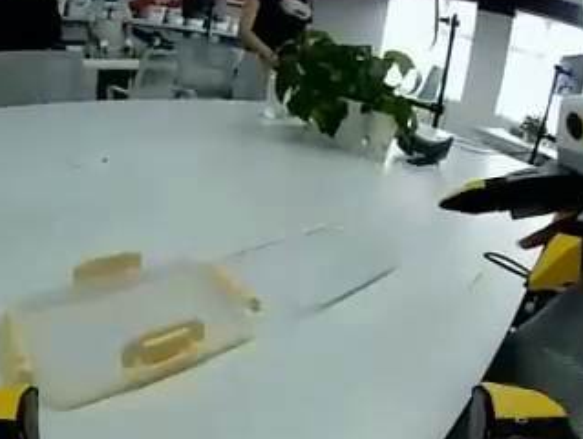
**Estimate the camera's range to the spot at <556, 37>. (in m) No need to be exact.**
Maybe 4.06 m.

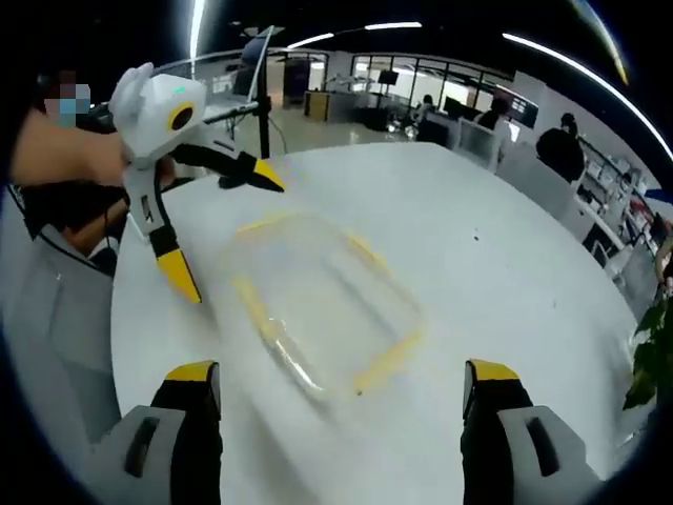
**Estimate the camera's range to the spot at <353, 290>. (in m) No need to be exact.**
Maybe 0.26 m.

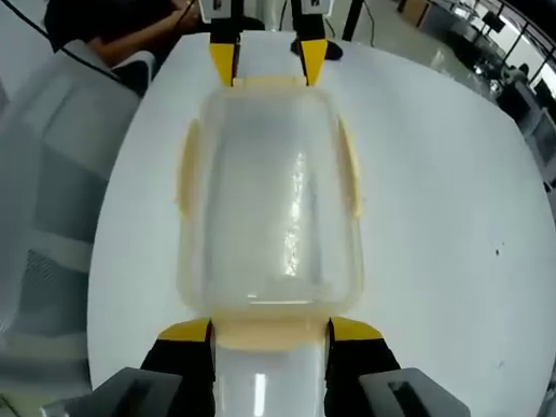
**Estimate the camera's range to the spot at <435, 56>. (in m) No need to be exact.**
Maybe 2.21 m.

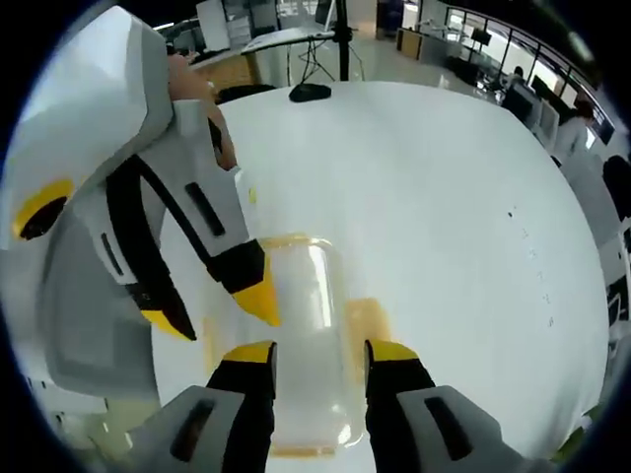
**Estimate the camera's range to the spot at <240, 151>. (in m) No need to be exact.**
Maybe 0.33 m.

